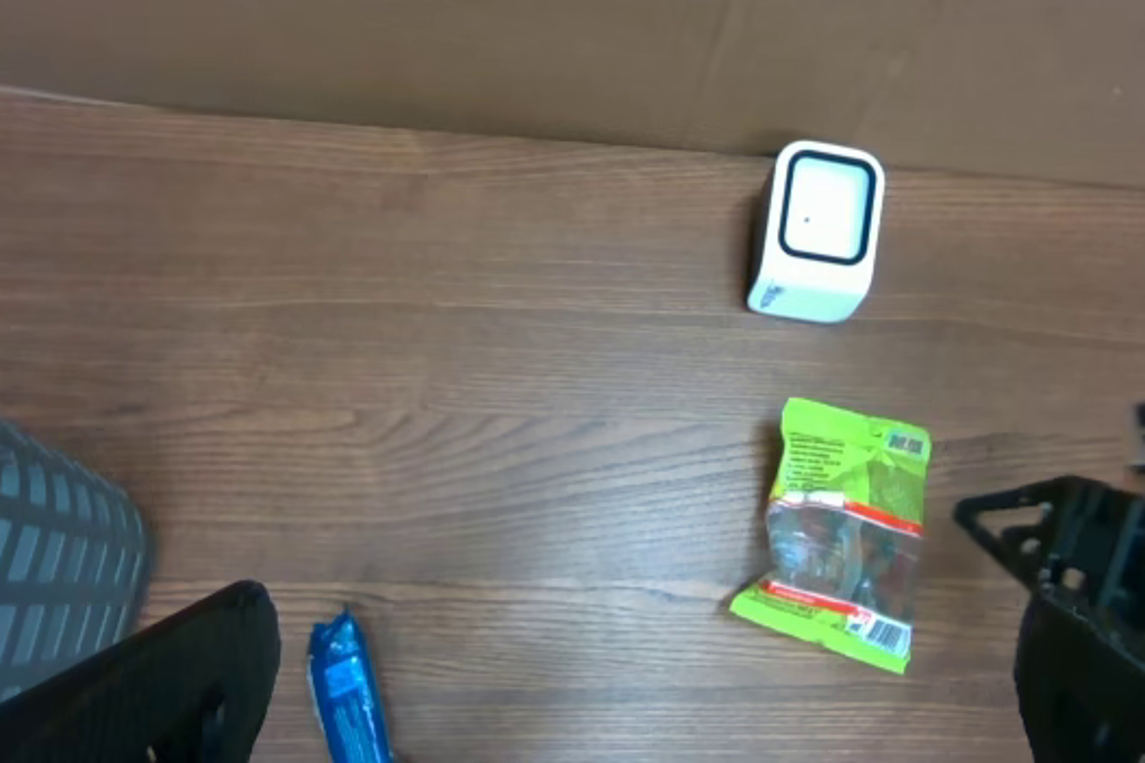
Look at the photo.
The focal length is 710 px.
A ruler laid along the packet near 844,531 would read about 177 mm.
